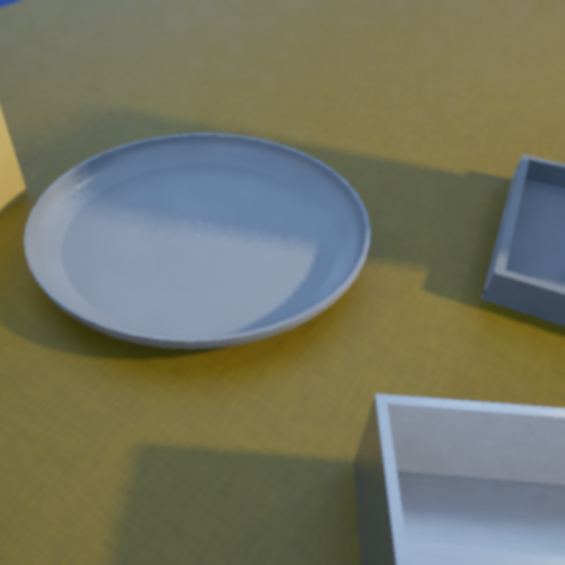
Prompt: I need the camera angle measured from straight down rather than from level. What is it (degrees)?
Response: 47

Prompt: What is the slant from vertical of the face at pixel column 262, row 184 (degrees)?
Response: 90

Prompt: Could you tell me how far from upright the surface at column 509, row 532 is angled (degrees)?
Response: 90

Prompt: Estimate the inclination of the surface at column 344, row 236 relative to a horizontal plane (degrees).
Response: 25

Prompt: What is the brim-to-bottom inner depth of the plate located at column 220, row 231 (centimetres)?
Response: 1.3

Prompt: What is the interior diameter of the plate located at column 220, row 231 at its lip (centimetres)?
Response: 16.3

